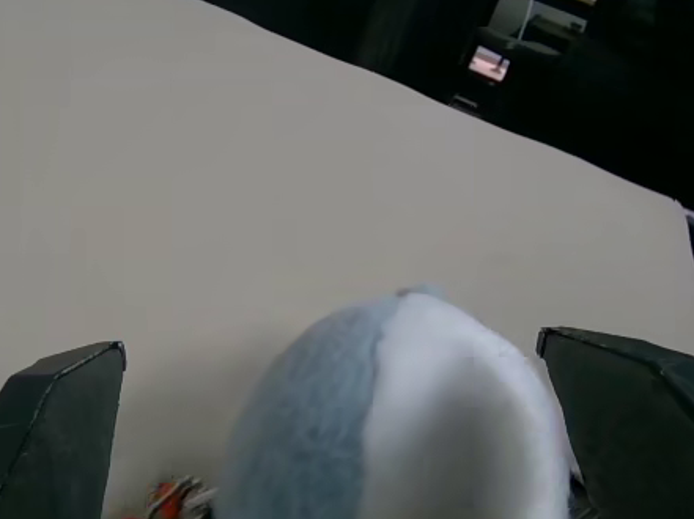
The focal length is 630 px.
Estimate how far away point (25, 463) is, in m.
0.067
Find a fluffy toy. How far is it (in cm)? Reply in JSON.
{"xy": [395, 478], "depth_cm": 9.2}
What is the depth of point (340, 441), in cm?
9.4
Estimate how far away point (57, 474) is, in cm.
7.3
